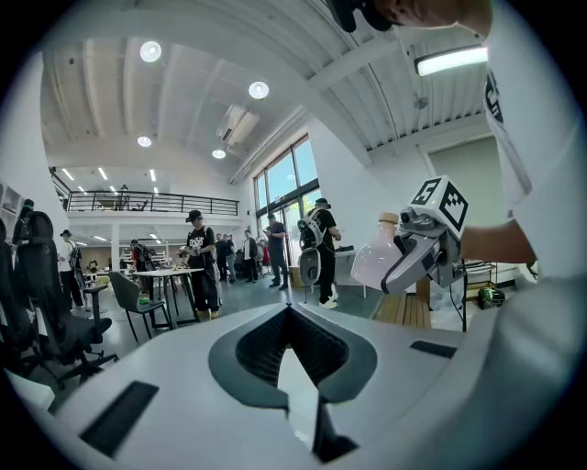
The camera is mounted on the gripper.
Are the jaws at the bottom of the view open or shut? They look at least partly open.
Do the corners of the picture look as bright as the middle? No, the corners fade to black around the rounded wide-angle view.
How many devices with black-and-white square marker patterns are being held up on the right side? There is one, held up on the right.
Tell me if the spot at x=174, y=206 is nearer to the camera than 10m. Yes
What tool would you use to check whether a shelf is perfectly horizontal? A spirit level.
